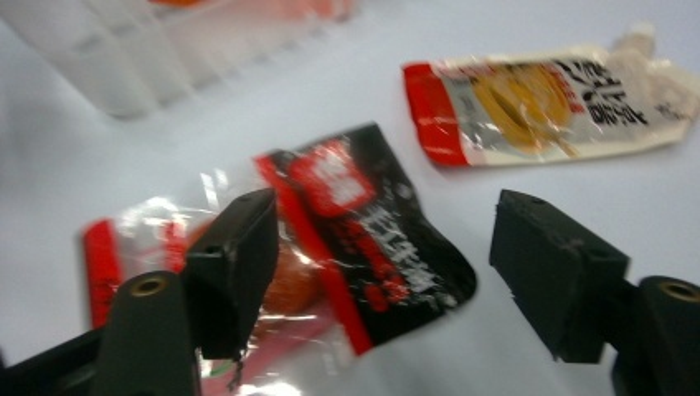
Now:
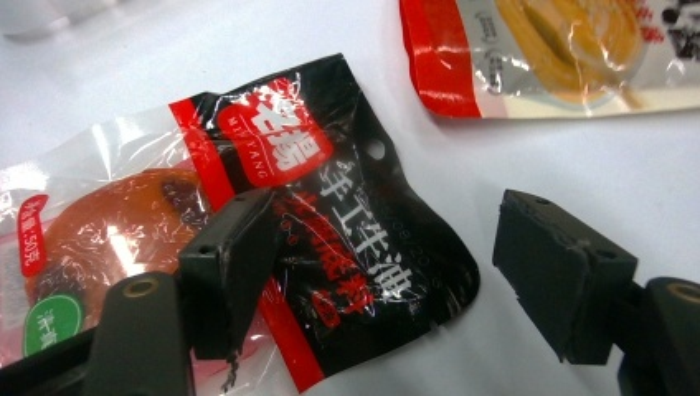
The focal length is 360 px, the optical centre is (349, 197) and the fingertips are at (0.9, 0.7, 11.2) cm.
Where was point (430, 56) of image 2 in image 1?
[430, 124]
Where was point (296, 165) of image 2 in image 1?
[348, 201]
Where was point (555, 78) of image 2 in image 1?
[516, 138]
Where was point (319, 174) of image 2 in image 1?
[365, 207]
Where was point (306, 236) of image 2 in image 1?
[359, 249]
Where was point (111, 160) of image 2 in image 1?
[217, 198]
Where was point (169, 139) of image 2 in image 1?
[255, 183]
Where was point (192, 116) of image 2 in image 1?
[269, 166]
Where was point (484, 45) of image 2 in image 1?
[467, 117]
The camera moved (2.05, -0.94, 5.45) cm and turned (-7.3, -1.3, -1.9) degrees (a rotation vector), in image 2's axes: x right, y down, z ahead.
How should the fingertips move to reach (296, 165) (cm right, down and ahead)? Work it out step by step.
In image 1: (348, 201)
Lens distortion: small
Corrected for the turn = (348, 201) rotated by (7.3, 1.3, 1.9) degrees = (357, 155)
Disparity in x = 357 - 296 = 61 px
Pixels from centre = 357 - 349 = 8 px
Depth = (focal length × move right - pixels from centre × move ahead) / disparity = (360 × 2.05 - 8 × 5.45) / 61 = (738 - 43.6) / 61 = 694.4 / 61 = 11.4 cm
Right of the camera = (x - centre x) × depth / focal length = (296 - 349) × 11.4 / 360 = -1.7 cm
Down from the camera = (y - centre y) × depth / focal length = (165 - 197) × 11.4 / 360 = -1.0 cm
From the fingertips = (right, down, depth) - fingertips = (-1.7, -1.0, 11.4) - (0.9, 0.7, 11.2) = (-2.6, -1.7, 0.2) cm
Would closing now pinch that exact spot? maybe
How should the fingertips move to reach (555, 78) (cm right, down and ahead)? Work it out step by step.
In image 1: (516, 138)
Lens distortion: small
Corrected for the turn = (516, 138) rotated by (7.3, 1.3, 1.9) degrees = (534, 95)
Disparity in x = 534 - 555 = -21 px
Pixels from centre = 534 - 349 = 185 px
Depth = (focal length × move right - pixels from centre × move ahead) / disparity = (360 × 2.05 - 185 × 5.45) / (-21) = (738 - 1008.25) / (-21) = -270.25 / (-21) = 12.9 cm
Right of the camera = (x - centre x) × depth / focal length = (555 - 349) × 12.9 / 360 = 7.4 cm
Down from the camera = (y - centre y) × depth / focal length = (78 - 197) × 12.9 / 360 = -4.3 cm
From the fingertips = (right, down, depth) - fingertips = (7.4, -4.3, 12.9) - (0.9, 0.7, 11.2) = (6.5, -5.0, 1.7) cm
Would closing now pinch that exact spot? no
